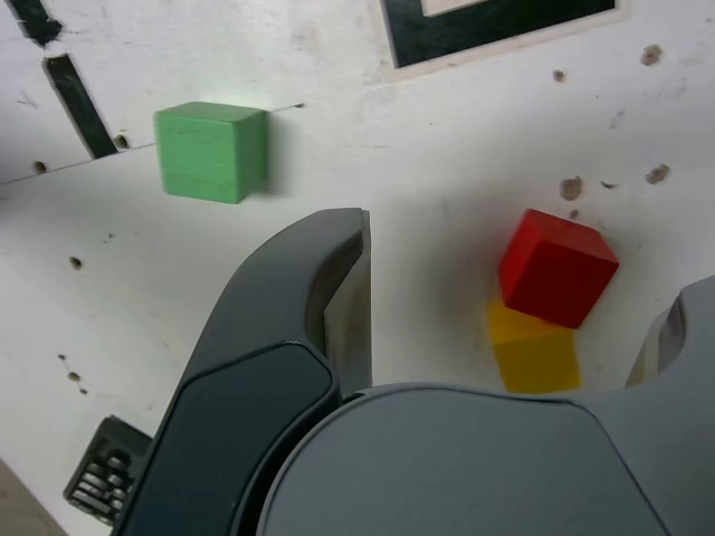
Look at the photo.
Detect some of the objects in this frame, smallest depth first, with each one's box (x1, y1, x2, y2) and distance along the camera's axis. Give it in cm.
- black plastic part: [383, 0, 617, 67]; 20.0 cm
- green cube: [155, 102, 267, 203]; 20.3 cm
- red cube: [499, 209, 619, 329]; 20.3 cm
- yellow cube: [488, 300, 581, 394]; 23.1 cm
- black plastic part: [44, 55, 117, 159]; 24.7 cm
- black plastic part: [64, 415, 152, 524]; 37.0 cm

